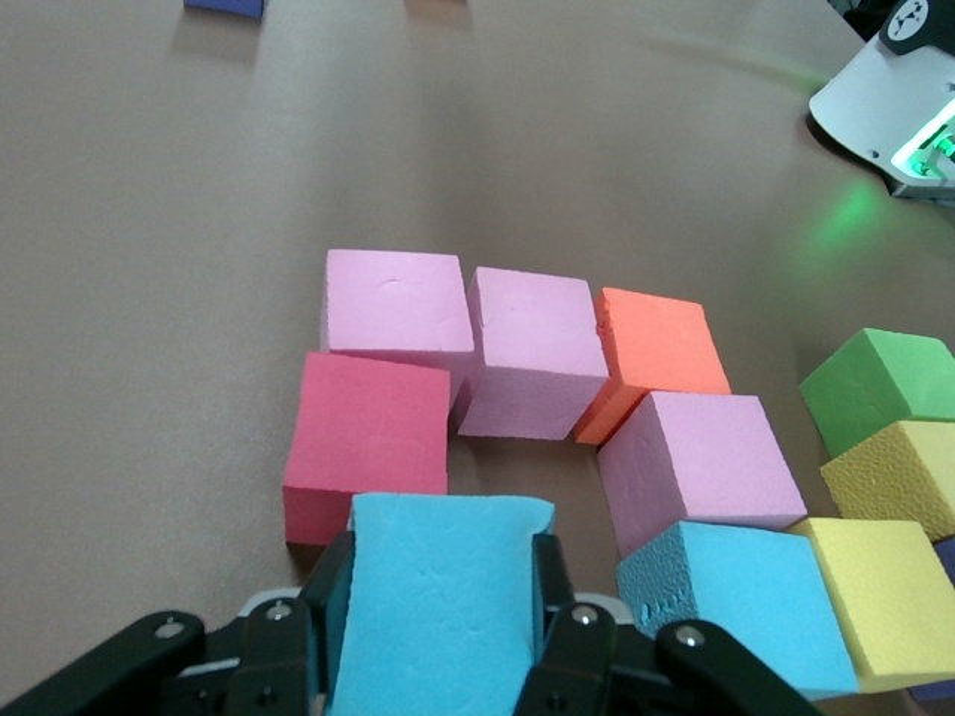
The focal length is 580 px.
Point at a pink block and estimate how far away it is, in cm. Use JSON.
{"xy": [373, 416], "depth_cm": 22.2}
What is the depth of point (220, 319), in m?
0.302
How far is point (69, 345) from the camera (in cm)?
27.3
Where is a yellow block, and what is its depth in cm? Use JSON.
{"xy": [887, 581], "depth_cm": 23.4}
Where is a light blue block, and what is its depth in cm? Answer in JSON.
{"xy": [748, 581], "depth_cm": 22.2}
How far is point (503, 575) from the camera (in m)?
0.141
